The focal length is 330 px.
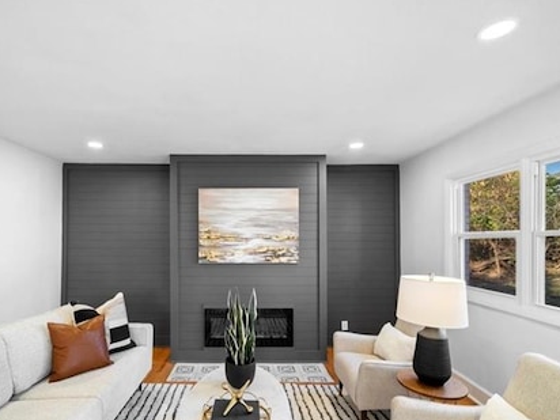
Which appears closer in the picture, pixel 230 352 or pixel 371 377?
pixel 230 352

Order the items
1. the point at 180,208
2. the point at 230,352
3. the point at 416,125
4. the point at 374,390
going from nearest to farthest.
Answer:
the point at 230,352
the point at 374,390
the point at 416,125
the point at 180,208

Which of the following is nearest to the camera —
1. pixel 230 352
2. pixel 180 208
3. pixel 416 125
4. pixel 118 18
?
pixel 118 18

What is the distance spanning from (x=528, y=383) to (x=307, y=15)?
6.67 ft

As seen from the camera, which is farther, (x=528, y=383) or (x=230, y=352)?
(x=230, y=352)

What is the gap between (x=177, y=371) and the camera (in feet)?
11.1

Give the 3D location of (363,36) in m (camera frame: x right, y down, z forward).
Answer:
(0.39, -0.85, 1.79)

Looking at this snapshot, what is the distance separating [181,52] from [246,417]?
2.04 meters

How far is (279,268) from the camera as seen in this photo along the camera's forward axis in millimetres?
4015

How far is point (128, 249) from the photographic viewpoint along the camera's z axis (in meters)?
4.28

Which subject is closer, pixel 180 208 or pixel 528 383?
pixel 528 383

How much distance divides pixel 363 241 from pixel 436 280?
247cm

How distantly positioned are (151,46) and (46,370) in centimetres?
234

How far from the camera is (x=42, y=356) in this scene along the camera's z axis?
6.92 ft

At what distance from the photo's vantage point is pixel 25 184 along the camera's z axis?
3.46 meters

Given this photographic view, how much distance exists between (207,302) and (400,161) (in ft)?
10.3

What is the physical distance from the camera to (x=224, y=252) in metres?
3.92

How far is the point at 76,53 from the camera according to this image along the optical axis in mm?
1759

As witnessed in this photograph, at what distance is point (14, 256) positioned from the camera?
126 inches

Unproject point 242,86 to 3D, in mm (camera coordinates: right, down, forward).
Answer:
(-273, -808, 2249)

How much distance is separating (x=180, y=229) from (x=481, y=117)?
3200mm

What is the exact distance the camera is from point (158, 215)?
4.37m

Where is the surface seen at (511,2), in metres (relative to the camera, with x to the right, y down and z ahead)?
(0.96, -0.87, 1.61)
